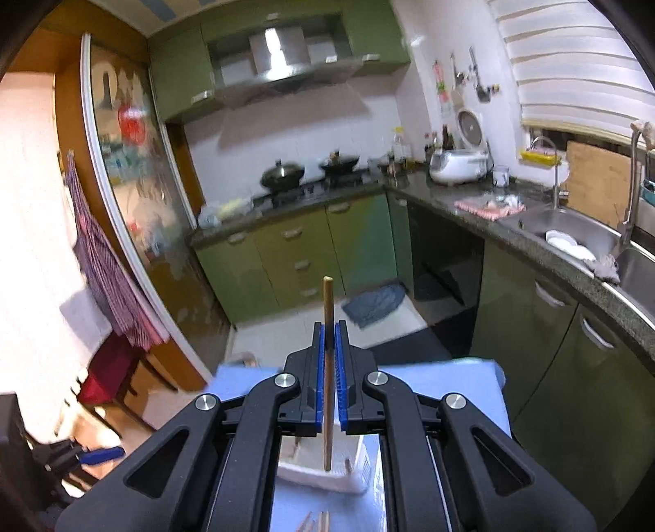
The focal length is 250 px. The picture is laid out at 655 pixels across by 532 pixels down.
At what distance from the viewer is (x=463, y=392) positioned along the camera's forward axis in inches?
13.94

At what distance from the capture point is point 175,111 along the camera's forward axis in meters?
1.184

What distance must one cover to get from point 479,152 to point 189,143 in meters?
2.033

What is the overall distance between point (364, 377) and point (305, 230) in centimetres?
148.5

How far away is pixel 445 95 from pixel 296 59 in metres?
1.006

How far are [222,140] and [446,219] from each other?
5.548 ft

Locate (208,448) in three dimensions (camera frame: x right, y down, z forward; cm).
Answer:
(-3.2, 4.9, 5.1)

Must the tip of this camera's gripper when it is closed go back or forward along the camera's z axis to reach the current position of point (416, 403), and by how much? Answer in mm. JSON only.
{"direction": "back", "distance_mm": 64}

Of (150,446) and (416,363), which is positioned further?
(416,363)

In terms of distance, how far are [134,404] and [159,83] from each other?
89.71 inches

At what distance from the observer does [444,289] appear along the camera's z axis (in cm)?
111.7

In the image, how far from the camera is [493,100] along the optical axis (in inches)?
34.38

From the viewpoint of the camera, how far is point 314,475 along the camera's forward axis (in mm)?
182

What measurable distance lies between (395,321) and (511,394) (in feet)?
3.079

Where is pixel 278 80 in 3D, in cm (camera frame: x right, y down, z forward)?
(-28.6, -117.2, 121.6)

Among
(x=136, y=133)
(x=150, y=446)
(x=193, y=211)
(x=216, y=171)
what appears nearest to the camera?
(x=150, y=446)

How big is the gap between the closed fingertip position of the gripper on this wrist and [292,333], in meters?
1.631

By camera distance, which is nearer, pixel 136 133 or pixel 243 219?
pixel 136 133

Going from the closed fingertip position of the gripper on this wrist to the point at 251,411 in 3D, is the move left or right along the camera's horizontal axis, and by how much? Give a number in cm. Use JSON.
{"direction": "left", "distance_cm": 2.3}

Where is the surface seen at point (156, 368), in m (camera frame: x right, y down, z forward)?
(-1.136, 0.665, 1.330)

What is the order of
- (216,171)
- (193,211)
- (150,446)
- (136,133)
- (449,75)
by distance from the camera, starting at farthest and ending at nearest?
(216,171)
(193,211)
(449,75)
(136,133)
(150,446)

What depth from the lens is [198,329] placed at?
130.4 centimetres

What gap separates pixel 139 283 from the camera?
91.7 cm

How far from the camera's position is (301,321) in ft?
5.860

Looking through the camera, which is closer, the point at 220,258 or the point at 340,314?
the point at 220,258

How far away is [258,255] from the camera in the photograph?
155.9cm

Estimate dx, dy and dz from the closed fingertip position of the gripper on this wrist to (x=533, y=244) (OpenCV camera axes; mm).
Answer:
(578, -107, 394)
